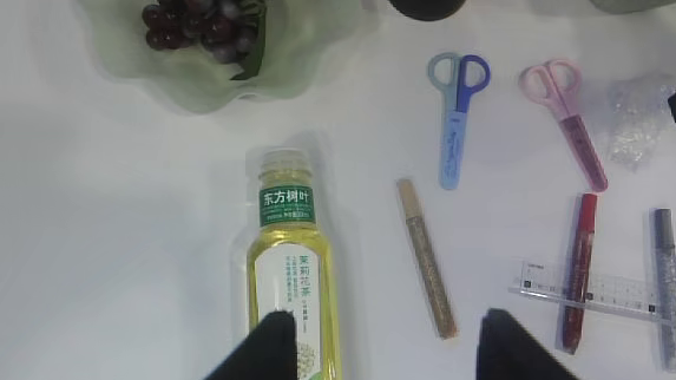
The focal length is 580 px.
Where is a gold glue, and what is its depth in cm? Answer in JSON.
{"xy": [425, 259], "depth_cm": 45.5}
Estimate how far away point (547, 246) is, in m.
0.475
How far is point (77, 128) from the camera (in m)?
0.472
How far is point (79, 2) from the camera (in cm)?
43.9
